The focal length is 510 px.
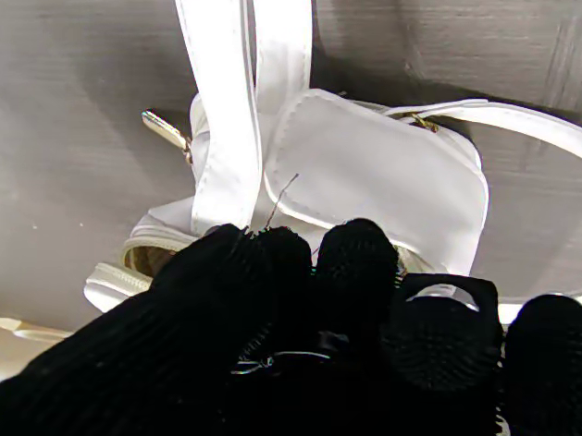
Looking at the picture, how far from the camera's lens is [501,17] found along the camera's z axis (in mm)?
162

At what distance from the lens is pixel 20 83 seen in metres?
0.270

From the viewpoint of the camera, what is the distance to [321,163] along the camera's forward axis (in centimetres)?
17.2

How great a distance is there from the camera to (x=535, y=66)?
17.2cm

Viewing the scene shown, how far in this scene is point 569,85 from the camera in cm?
17.4

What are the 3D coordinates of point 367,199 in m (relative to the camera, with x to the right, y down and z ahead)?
(0.025, -0.006, 0.169)

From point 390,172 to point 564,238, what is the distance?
0.124 m

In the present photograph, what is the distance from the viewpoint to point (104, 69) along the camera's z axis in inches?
9.47

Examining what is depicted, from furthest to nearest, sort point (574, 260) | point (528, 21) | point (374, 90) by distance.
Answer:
1. point (574, 260)
2. point (374, 90)
3. point (528, 21)

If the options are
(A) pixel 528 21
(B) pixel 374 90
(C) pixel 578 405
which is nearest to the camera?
(C) pixel 578 405

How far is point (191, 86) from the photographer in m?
0.233

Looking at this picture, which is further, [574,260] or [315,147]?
[574,260]

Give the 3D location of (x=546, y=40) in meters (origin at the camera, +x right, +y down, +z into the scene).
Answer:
(0.080, -0.055, 0.163)

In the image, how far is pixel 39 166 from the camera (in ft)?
1.133

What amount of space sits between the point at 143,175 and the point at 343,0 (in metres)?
0.185

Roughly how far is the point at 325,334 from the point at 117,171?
0.243 metres

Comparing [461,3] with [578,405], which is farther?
[461,3]

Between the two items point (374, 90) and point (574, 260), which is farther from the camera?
point (574, 260)

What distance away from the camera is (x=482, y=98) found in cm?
19.0

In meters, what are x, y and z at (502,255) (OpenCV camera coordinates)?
(0.115, 0.021, 0.274)

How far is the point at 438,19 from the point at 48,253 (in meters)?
0.459

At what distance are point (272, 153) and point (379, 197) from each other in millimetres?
39

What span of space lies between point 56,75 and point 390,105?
0.164 metres
